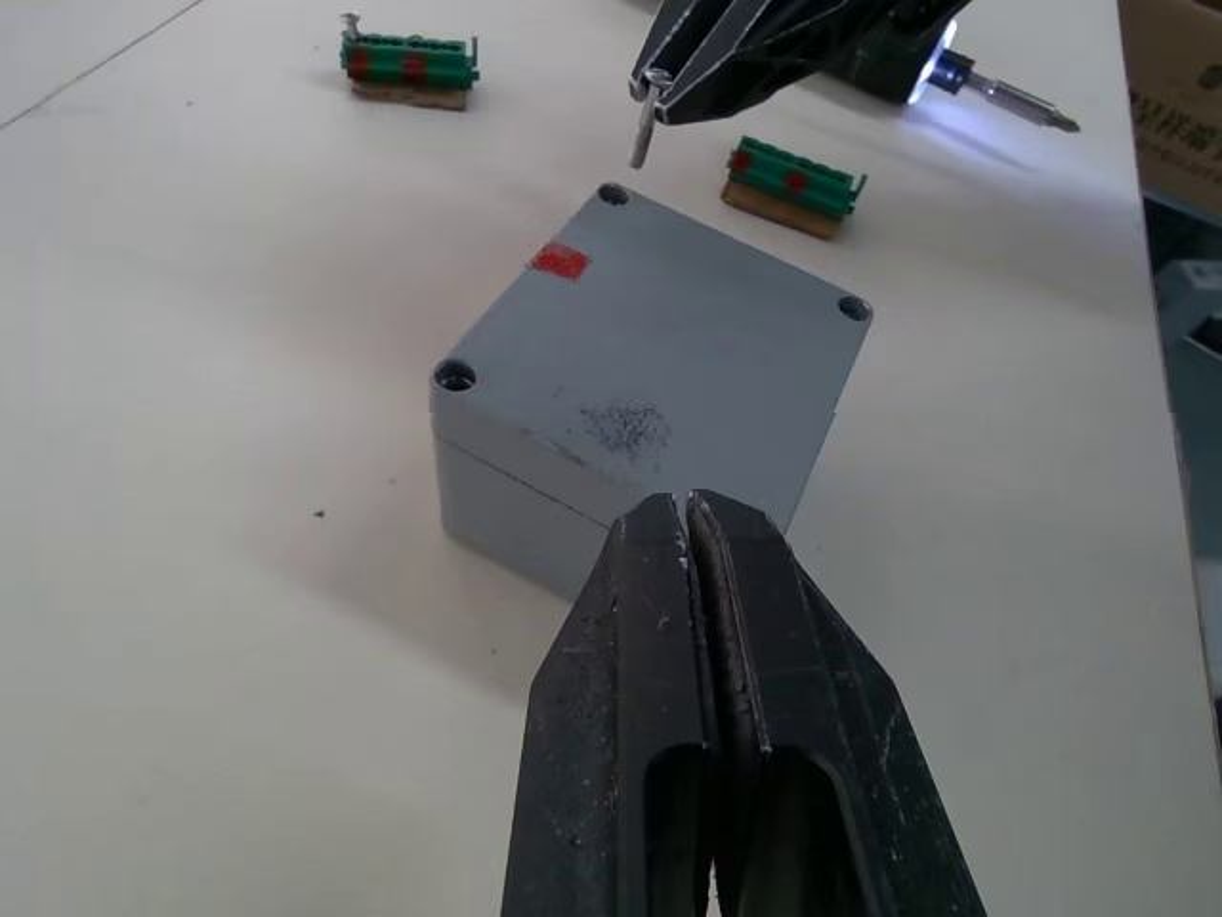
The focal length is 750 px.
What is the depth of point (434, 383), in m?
0.141
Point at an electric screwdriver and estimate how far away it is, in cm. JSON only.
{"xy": [986, 92], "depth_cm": 32.8}
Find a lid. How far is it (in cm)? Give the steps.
Location: (657, 352)
Endpoints: (497, 300), (818, 452)
Apparent span = sqrt((818 - 497)**2 + (452 - 300)**2) = 355 px
Real span ~ 7.2 cm
Depth = focal length * real span / apparent span = 750 * 7.2 / 355 = 15.2 cm
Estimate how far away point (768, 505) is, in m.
0.137
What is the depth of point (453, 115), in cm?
27.9
